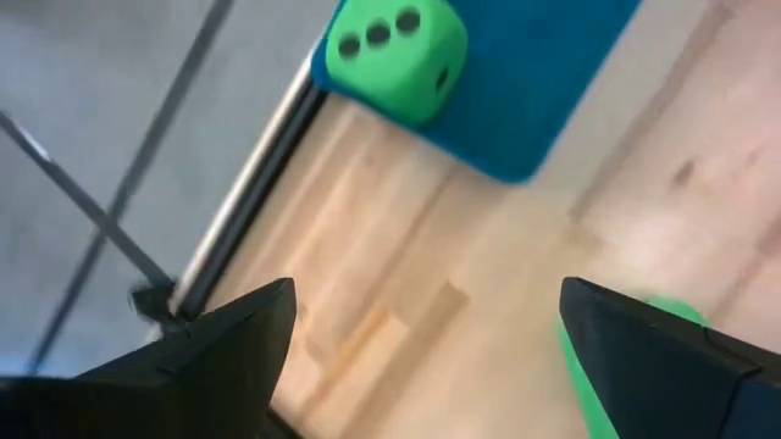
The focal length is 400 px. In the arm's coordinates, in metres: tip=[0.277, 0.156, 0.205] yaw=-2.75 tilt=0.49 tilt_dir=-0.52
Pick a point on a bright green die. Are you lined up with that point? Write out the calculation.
Bright green die: at (397, 38)
Where the gripper would land: (493, 254)
Gap right in the image ~ -0.053 m
Gap up in the image ~ 0.145 m
Image right, in the arm's axes = (cos(yaw), sin(yaw)) = (cos(-2.75), sin(-2.75)) = (-0.924, -0.382)
Image up, in the arm's axes = (-sin(yaw), cos(yaw)) = (0.382, -0.924)
Move = gap right * image right + gap up * image up = -0.053 * (-0.924, -0.382) + 0.145 * (0.382, -0.924) = (0.104, -0.114) m
Target = tip + move = (0.277, 0.156) + (0.104, -0.114) = (0.381, 0.042) m
Distance to move = sqrt(0.104**2 + (-0.114)**2) = 0.154 m
Lined up (within 0.02 m)? 0.154 >= 0.02, so no
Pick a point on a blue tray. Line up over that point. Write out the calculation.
Blue tray: at (541, 40)
Where the gripper would land: (493, 254)
Gap right in the image ~ 0.040 m
Gap up in the image ~ 0.167 m
Image right, in the arm's axes = (cos(yaw), sin(yaw)) = (cos(-2.75), sin(-2.75)) = (-0.924, -0.382)
Image up, in the arm's axes = (-sin(yaw), cos(yaw)) = (0.382, -0.924)
Move = gap right * image right + gap up * image up = 0.040 * (-0.924, -0.382) + 0.167 * (0.382, -0.924) = (0.027, -0.170) m
Target = tip + move = (0.277, 0.156) + (0.027, -0.170) = (0.304, -0.014) m
Distance to move = sqrt(0.027**2 + (-0.170)**2) = 0.172 m
Lined up before the move (within 0.02 m)? 0.172 >= 0.02, so no
